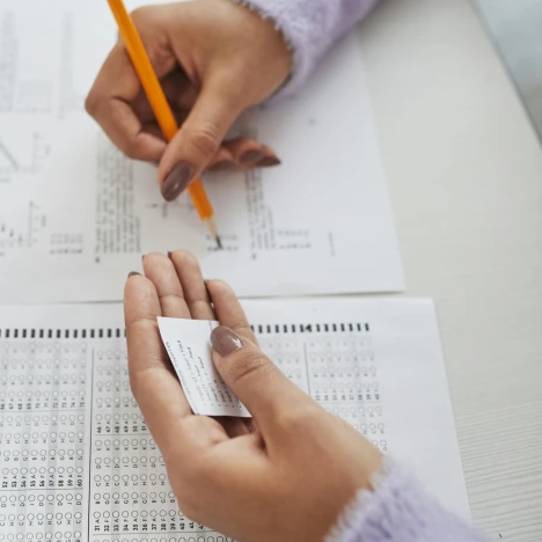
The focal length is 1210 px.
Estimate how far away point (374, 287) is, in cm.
53.1
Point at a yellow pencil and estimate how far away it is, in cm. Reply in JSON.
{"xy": [129, 36], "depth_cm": 52.9}
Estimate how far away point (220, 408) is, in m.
0.470
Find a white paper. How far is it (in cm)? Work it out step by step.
Pixel: (198, 367)
Edges: (171, 317), (225, 416)
Apparent size = √((225 - 171)² + (416 - 317)²) = 113 px
True size ≈ 4.4 cm
Distance = focal length · true size / apparent size = 1210 · 4.4 / 113 = 47.1 cm
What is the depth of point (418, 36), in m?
0.601
